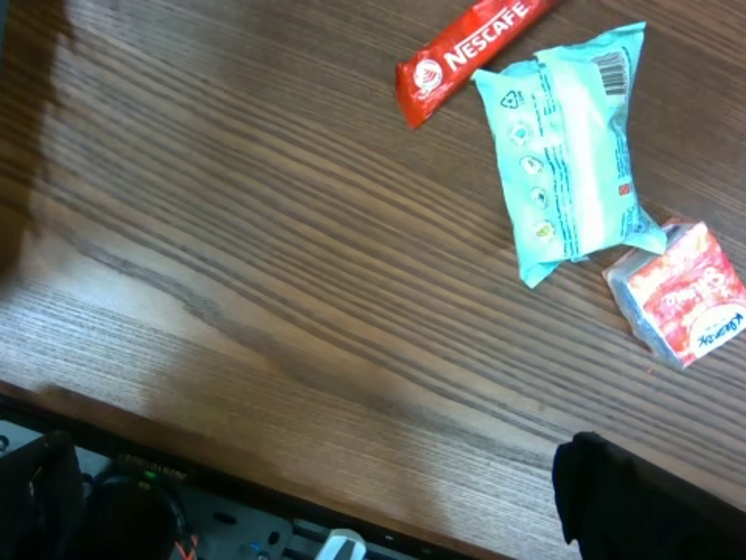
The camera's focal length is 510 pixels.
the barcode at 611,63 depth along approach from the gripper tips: 0.196 m.
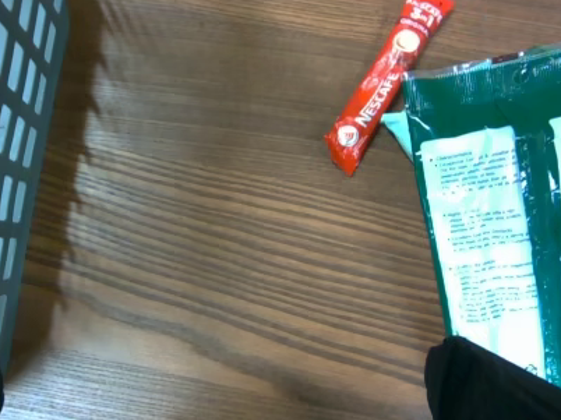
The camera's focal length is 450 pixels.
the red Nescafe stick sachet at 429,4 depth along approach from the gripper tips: 0.294 m.
